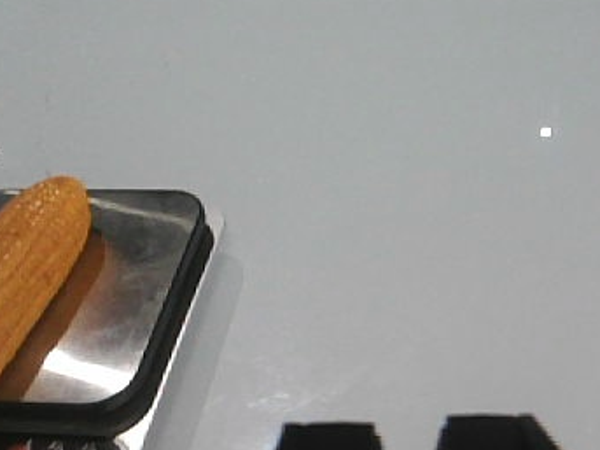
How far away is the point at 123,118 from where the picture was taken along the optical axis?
607mm

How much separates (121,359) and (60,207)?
8.2 centimetres

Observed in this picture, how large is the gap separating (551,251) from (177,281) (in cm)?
19.5

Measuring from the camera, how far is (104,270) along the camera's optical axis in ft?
1.43

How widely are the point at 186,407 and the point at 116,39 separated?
374mm

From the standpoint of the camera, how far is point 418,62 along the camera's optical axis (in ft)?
1.98

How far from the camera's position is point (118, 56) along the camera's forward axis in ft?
2.20

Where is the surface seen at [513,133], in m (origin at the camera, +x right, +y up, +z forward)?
(0.132, 0.057, 0.527)

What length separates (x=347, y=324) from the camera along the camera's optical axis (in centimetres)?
43.3

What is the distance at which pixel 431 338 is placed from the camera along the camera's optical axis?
41.8 cm

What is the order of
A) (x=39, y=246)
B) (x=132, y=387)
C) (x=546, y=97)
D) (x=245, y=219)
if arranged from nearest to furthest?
(x=132, y=387), (x=39, y=246), (x=245, y=219), (x=546, y=97)

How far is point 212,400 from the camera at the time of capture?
1.347ft

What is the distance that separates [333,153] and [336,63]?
0.340 feet

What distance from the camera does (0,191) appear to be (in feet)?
1.63

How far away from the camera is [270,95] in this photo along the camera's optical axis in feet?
1.98

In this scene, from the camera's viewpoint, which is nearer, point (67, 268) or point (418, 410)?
point (418, 410)

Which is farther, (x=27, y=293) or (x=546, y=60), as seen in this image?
(x=546, y=60)

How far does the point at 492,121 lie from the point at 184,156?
198 millimetres

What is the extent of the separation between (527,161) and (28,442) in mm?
308

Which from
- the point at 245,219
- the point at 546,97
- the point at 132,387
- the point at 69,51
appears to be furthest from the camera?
the point at 69,51

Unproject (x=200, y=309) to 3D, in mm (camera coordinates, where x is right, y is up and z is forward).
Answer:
(-52, -44, 458)

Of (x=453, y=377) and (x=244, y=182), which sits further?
(x=244, y=182)

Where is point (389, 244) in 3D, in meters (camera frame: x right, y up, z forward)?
(0.049, -0.011, 0.472)
